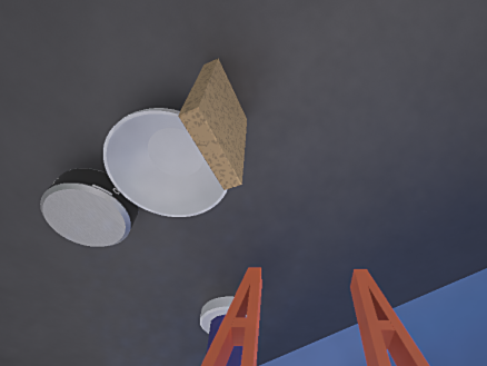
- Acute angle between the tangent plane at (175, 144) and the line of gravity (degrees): 90 degrees
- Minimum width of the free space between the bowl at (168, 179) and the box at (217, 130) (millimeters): 10 millimeters
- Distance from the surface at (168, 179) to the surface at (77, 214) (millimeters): 95 millimeters
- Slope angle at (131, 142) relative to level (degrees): 37 degrees
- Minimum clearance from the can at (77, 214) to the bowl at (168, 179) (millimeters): 14 millimeters
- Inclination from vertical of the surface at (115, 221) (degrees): 90 degrees
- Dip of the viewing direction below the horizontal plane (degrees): 56 degrees
